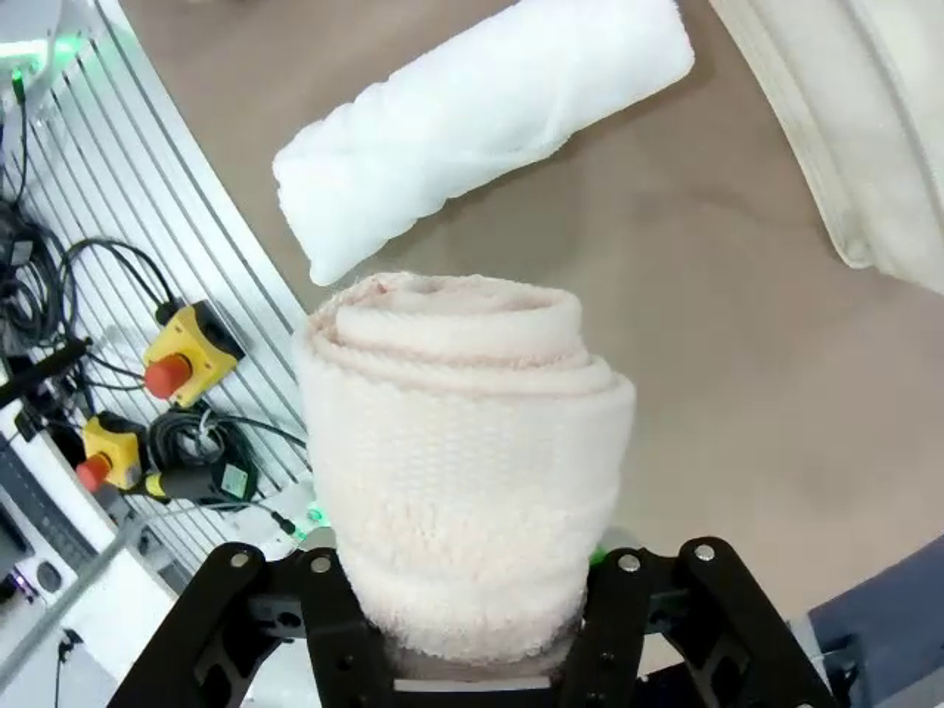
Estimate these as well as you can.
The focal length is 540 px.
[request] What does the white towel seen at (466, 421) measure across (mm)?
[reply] About 58 mm.
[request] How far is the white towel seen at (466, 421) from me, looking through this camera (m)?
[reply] About 0.081 m.
